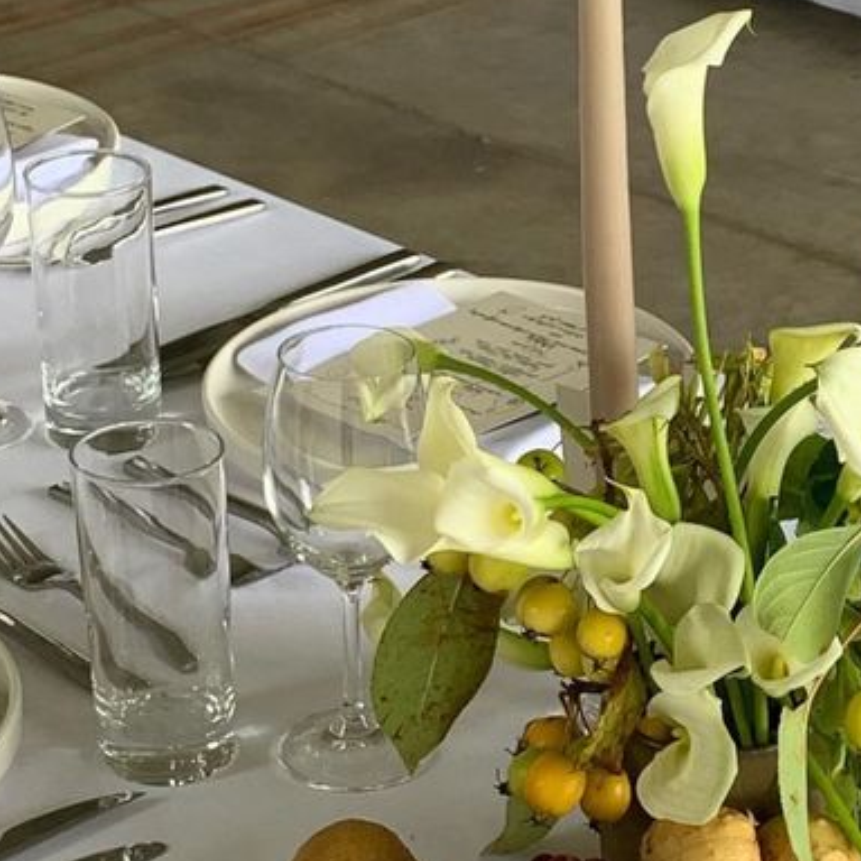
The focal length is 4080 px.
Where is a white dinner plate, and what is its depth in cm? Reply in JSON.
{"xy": [460, 288], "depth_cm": 214.5}
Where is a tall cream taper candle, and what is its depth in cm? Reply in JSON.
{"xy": [604, 50], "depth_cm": 147.5}
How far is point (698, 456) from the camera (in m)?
1.494
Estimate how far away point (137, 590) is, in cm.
166.5
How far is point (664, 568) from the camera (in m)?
1.441
